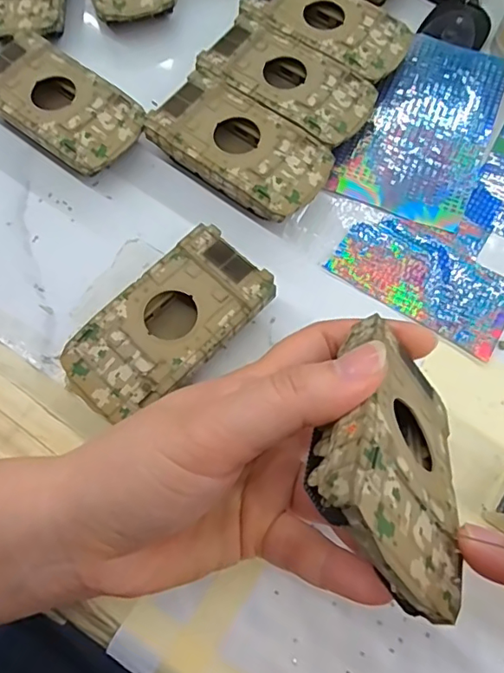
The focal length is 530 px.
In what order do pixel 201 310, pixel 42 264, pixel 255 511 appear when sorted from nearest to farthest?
pixel 255 511
pixel 201 310
pixel 42 264

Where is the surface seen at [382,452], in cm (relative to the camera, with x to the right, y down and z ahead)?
(3.4, 3.0, 14.0)

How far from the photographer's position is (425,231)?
28.7cm

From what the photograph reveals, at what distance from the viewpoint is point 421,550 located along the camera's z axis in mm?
135

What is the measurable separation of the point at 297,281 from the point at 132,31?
20.4cm

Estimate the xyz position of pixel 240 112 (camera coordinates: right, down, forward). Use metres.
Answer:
(-0.006, -0.121, 0.286)

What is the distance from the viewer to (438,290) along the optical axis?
27.4cm

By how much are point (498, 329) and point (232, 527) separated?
0.166 meters

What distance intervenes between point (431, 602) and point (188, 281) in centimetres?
16.8

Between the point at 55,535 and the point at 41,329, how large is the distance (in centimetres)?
12.5

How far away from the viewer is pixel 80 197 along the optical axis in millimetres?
295

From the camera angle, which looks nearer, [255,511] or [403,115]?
[255,511]

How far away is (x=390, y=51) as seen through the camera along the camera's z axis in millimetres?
306

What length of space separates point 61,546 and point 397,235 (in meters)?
0.219

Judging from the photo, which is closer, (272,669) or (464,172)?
(272,669)

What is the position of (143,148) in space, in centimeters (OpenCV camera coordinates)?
(-6.2, -10.8, 30.4)

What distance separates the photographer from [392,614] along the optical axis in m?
0.221

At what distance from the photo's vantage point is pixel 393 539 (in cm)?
12.8

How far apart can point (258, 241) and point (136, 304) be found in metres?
0.076

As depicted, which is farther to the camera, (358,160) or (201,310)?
(358,160)

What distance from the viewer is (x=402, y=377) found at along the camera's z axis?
185 millimetres

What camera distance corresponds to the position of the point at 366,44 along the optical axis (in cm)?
30.6

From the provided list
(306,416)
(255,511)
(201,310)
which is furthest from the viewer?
(201,310)
